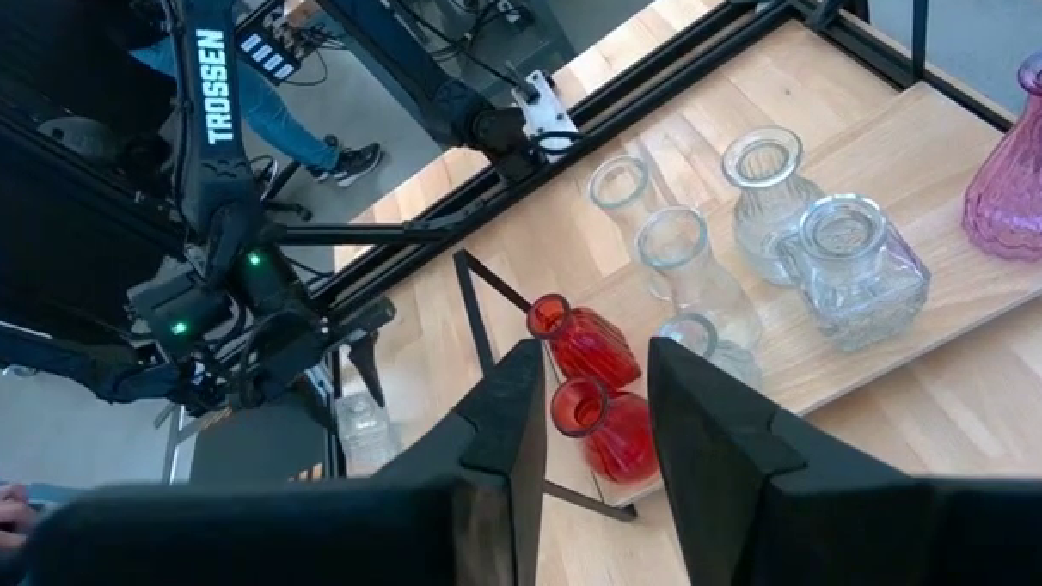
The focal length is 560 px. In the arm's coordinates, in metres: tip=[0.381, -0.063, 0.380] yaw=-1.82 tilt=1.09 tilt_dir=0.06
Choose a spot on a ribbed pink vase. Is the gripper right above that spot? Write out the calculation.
Ribbed pink vase: at (1022, 207)
Spot straight below the gripper: below the image
Gap right in the image ≈ 0.179 m
Gap up in the image ≈ 0.192 m
Image right, in the arm's axes = (cos(yaw), sin(yaw)) = (cos(-1.82), sin(-1.82)) = (-0.247, -0.969)
Image up, in the arm's axes = (-sin(yaw), cos(yaw)) = (0.969, -0.247)
Move = gap right × image right + gap up × image up = 0.179 × (-0.247, -0.969) + 0.192 × (0.969, -0.247) = (0.142, -0.221) m
Goal = tip + move = (0.381, -0.063) + (0.142, -0.221) = (0.523, -0.284) m
Length of the move = √(0.142² + (-0.221)²) = 0.263 m
Lined up (within 0.02 m)? 0.263 ≥ 0.02, so no
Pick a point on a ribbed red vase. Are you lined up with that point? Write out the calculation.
Ribbed red vase: at (590, 347)
Spot straight below the gripper: below the image
Gap right in the image ≈ -0.111 m
Gap up in the image ≈ 0.164 m
Image right, in the arm's axes = (cos(yaw), sin(yaw)) = (cos(-1.82), sin(-1.82)) = (-0.247, -0.969)
Image up, in the arm's axes = (-sin(yaw), cos(yaw)) = (0.969, -0.247)
Move = gap right × image right + gap up × image up = -0.111 × (-0.247, -0.969) + 0.164 × (0.969, -0.247) = (0.186, 0.067) m
Goal = tip + move = (0.381, -0.063) + (0.186, 0.067) = (0.567, 0.004) m
Length of the move = √(0.186² + 0.067²) = 0.198 m
Lined up (within 0.02 m)? 0.198 ≥ 0.02, so no
